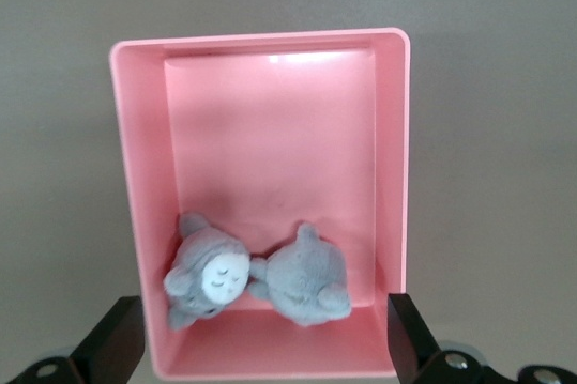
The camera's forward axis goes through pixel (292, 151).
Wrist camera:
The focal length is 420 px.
Question: Taking the point where the gripper's fingers meet when closed as the origin, give the x, y, z location of the grey plush toy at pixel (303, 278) in mm along the camera axes, x right, y down, z forward.
Answer: (21, 66, 244)

